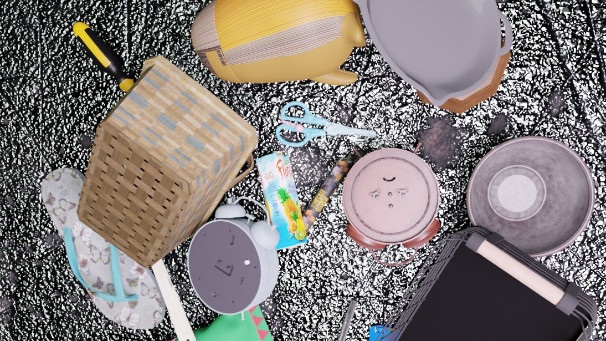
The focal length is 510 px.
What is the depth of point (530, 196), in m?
0.597
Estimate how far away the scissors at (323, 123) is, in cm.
68.4
